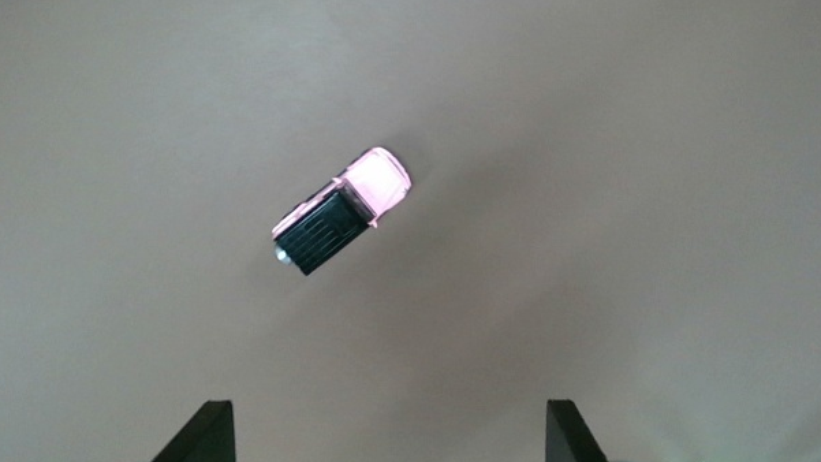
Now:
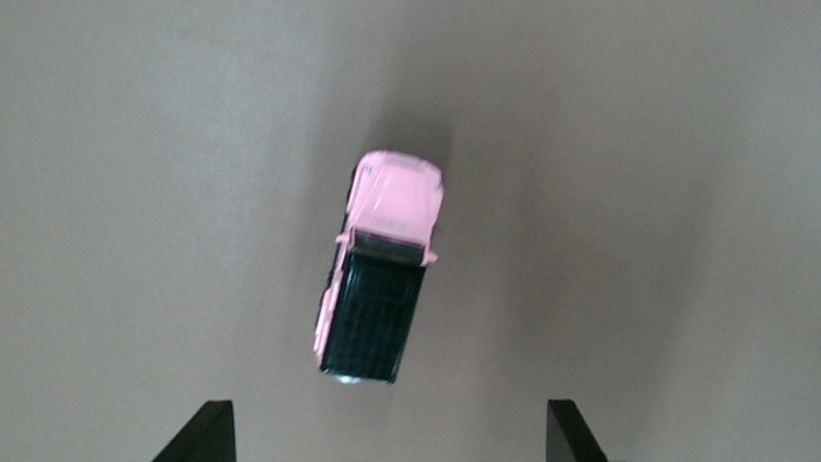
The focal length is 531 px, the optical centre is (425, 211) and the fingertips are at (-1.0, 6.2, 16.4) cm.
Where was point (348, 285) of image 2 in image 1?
[322, 206]
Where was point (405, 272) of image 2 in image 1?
[356, 221]
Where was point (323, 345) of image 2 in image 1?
[282, 229]
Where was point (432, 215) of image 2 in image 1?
[390, 203]
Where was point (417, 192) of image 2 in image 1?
[392, 185]
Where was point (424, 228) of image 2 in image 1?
[381, 207]
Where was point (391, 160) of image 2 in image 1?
[389, 159]
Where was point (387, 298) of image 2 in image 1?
[337, 227]
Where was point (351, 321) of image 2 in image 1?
[309, 226]
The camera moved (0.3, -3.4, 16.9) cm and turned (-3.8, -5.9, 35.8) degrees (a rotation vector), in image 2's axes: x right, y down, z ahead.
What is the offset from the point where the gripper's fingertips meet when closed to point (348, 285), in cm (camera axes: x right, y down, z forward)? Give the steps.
Match in image 1: (322, 206)
Lens distortion: small
Without the rotation = (322, 206) rotated by (3.8, 5.9, -35.8) degrees = (380, 217)
Parallax in y = 217 − 285 = -68 px
Pixels from centre = 217 − 211 = 6 px
Depth = (focal length × move down − pixels from centre × move ahead) / parallax = (531 × (-3.4) − 6 × 16.9) / (-68) = (-1805.4 − 101.4) / (-68) = -1906.8 / (-68) = 28.0 cm
Right of the camera = (x − centre x) × depth / focal length = (348 − 425) × 28.0 / 531 = -4.1 cm
Down from the camera = (y − centre y) × depth / focal length = (285 − 211) × 28.0 / 531 = 3.9 cm
Offset = (right, down, depth) − fingertips = (-4.1, 3.9, 28.0) − (-1.0, 6.2, 16.4) = (-3.1, -2.3, 11.6) cm
Is that point where the fingertips would close? no
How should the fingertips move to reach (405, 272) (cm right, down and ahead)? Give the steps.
Match in image 1: (356, 221)
Lens distortion: small
Without the rotation = (356, 221) rotated by (3.8, 5.9, -35.8) degrees = (416, 210)
Parallax in y = 210 − 272 = -62 px
Pixels from centre = 210 − 211 = -1 px
Depth = (focal length × move down − pixels from centre × move ahead) / parallax = (531 × (-3.4) − (-1) × 16.9) / (-62) = (-1805.4 − (-16.9)) / (-62) = -1788.5 / (-62) = 28.8 cm
Right of the camera = (x − centre x) × depth / focal length = (405 − 425) × 28.8 / 531 = -1.1 cm
Down from the camera = (y − centre y) × depth / focal length = (272 − 211) × 28.8 / 531 = 3.3 cm
Offset = (right, down, depth) − fingertips = (-1.1, 3.3, 28.8) − (-1.0, 6.2, 16.4) = (-0.1, -2.9, 12.4) cm
Is that point where the fingertips would close? no
